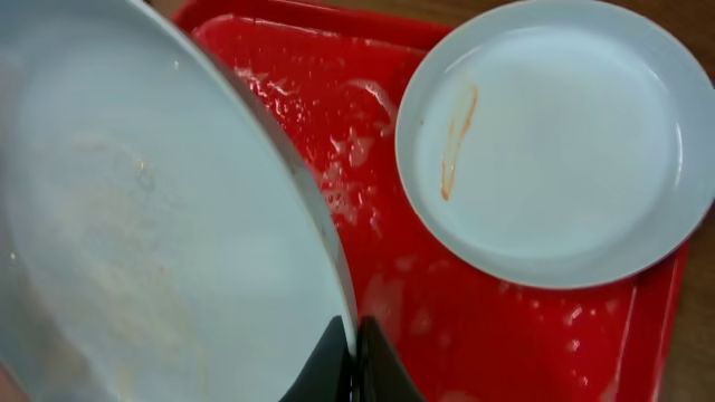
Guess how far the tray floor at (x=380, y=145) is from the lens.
About 270 millimeters.
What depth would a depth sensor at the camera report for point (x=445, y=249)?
About 244 millimeters.
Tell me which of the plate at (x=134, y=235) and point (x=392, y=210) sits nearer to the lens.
The plate at (x=134, y=235).
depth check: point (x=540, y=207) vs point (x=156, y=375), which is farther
Point (x=540, y=207).
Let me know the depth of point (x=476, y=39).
About 247 millimeters.
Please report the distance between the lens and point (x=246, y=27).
About 319 millimeters.
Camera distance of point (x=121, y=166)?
About 117 millimeters.
